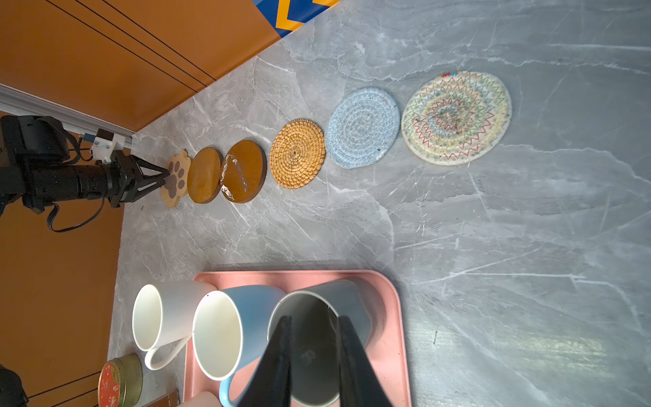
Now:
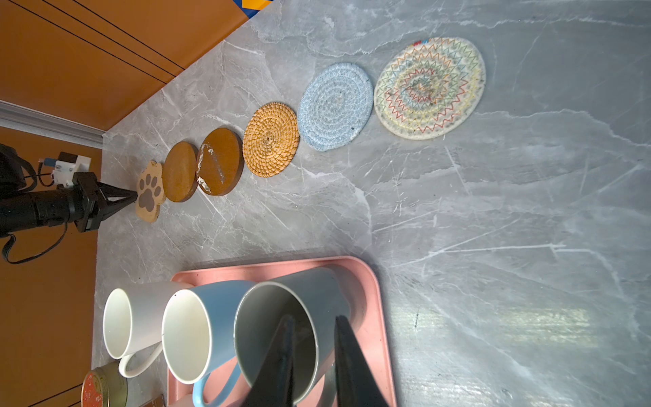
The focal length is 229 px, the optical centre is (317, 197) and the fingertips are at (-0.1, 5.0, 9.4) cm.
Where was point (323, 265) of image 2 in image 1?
[346, 277]
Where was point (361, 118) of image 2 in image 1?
[387, 140]
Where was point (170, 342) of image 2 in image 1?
[200, 340]
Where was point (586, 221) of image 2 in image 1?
[606, 255]
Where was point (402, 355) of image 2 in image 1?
[420, 370]
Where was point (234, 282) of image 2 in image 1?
[259, 287]
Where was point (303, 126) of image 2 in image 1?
[330, 144]
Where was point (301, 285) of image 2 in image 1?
[332, 296]
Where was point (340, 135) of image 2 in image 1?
[367, 155]
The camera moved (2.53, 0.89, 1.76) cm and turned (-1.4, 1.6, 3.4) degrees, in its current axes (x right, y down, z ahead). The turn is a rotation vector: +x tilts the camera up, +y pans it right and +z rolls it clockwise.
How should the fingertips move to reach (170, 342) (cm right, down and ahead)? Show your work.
Match in image 1: (200, 340)
Lens distortion: small
Without the rotation = (200, 340) rotated by (1.4, -1.6, -3.4) degrees = (202, 341)
Disparity in x = 202 - 170 = 32 px
Pixels from centre = 202 - 317 = -115 px
Depth = (focal length * move right - pixels from centre * move ahead) / disparity = (229 * 2.53 - (-115) * 1.76) / 32 = (579.37 - (-202.4)) / 32 = 781.77 / 32 = 24.4 cm
Right of the camera ≈ -15.7 cm
Down from the camera ≈ 14.6 cm
From the fingertips = (right, down, depth) - fingertips = (-15.7, 14.6, 24.4) - (-0.1, 5.0, 9.4) = (-15.6, 9.6, 15.0) cm
Between the fingers? no
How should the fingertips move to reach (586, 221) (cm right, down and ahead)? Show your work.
Match in image 1: (606, 255)
Lens distortion: small, but non-square pixels can throw off triangulation
Depth by eye ≈ 17.9 cm
Right of the camera = (x - centre x) * depth / focal length = (586 - 317) * 17.9 / 229 = 21.0 cm
Down from the camera = (y - centre y) * depth / focal length = (221 - 197) * 17.9 / 229 = 1.9 cm
From the fingertips = (right, down, depth) - fingertips = (21.0, 1.9, 17.9) - (-0.1, 5.0, 9.4) = (21.1, -3.1, 8.5) cm
Between the fingers? no
